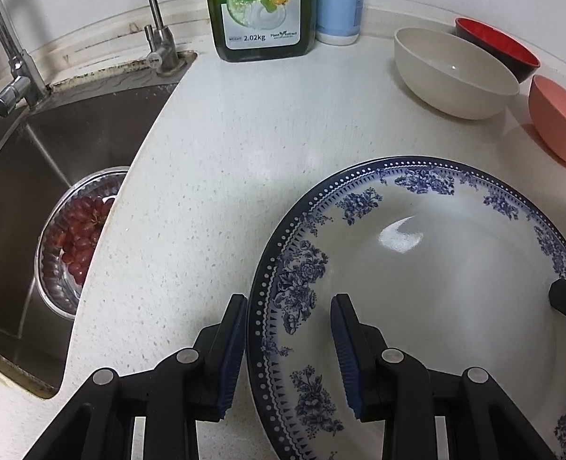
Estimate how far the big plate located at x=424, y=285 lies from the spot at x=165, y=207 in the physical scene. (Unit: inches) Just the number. 6.3
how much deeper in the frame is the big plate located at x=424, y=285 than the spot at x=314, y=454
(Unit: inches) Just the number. 2.1
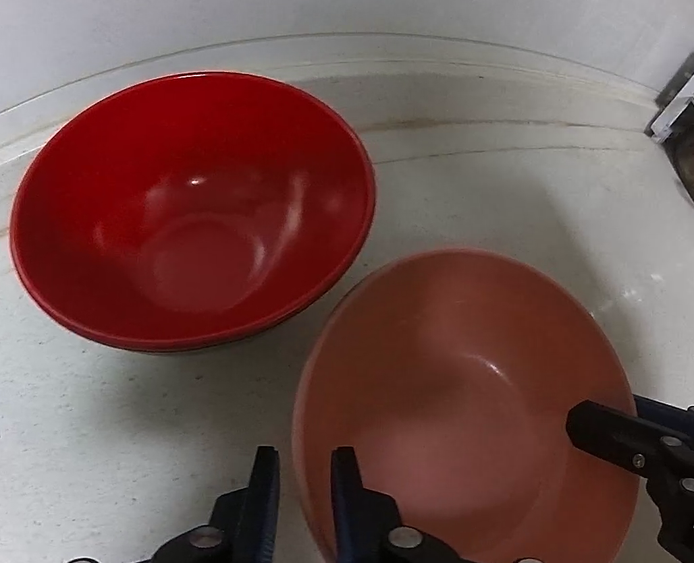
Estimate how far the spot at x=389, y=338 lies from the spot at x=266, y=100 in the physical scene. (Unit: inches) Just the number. 4.1
